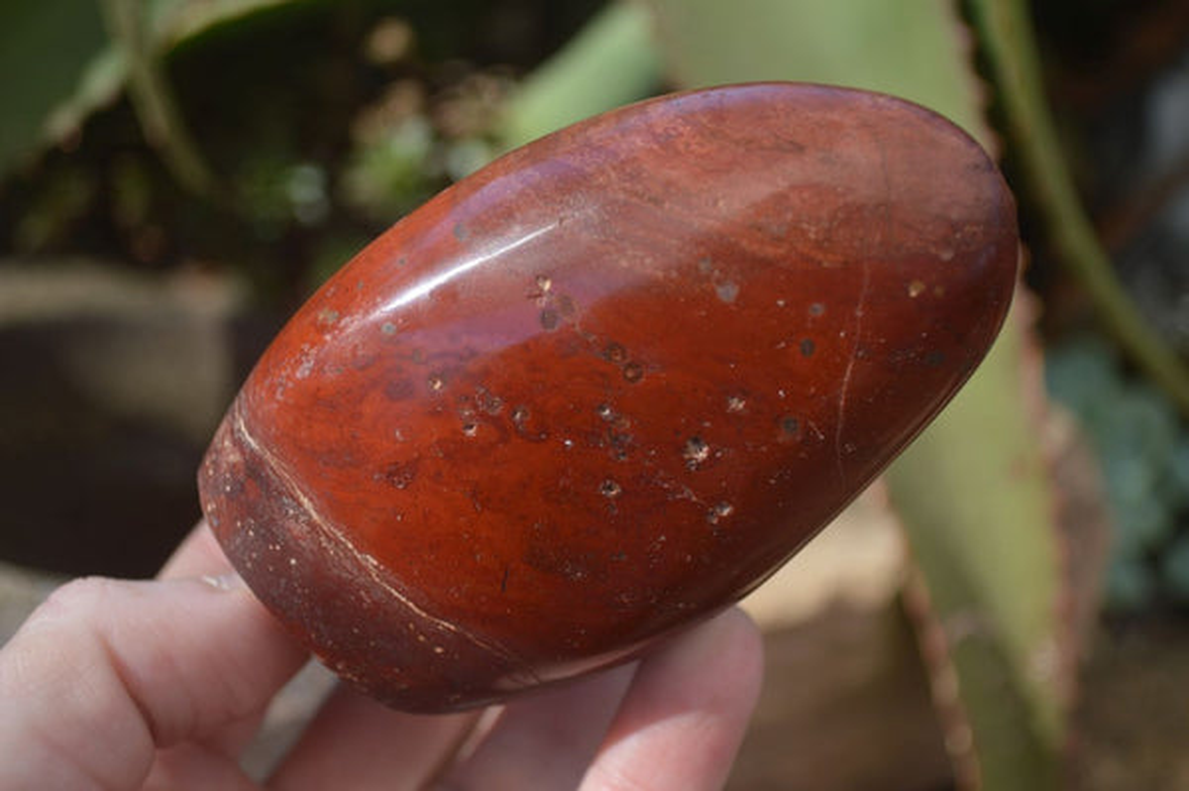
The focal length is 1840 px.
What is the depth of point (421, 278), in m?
0.239
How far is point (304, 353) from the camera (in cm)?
24.4
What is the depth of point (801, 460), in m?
0.239
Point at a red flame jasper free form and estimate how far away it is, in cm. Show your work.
Position in the image: (605, 387)
Opposite edges: (248, 583), (991, 167)
Apparent span = √((991 − 248)² + (583 − 167)²) = 852 px
True span ≈ 11.0 cm
Distance = focal length × true span ÷ apparent span = 1840 × 11.0 ÷ 852 = 23.8 cm
